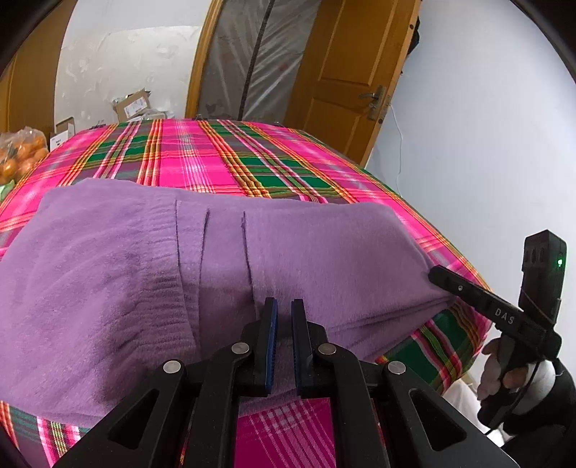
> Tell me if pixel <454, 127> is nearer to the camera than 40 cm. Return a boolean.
False
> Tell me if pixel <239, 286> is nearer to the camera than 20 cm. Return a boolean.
True
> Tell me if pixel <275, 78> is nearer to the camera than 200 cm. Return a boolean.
True
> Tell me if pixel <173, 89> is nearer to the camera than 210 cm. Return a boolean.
True
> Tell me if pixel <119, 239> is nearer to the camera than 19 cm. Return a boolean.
True
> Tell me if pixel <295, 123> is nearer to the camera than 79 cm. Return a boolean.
False
